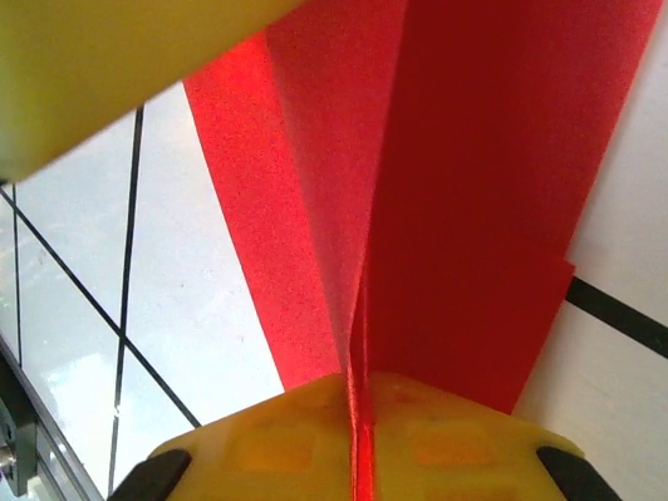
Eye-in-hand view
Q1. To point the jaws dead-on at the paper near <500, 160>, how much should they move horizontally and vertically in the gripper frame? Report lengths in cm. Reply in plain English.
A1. To point right at the paper near <500, 160>, I need to shift 2.0 centimetres to the right and 4.8 centimetres up.

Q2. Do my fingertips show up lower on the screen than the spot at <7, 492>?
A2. No.

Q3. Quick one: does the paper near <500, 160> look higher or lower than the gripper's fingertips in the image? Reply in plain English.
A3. In the image, the paper near <500, 160> appears higher than the gripper's fingertips.

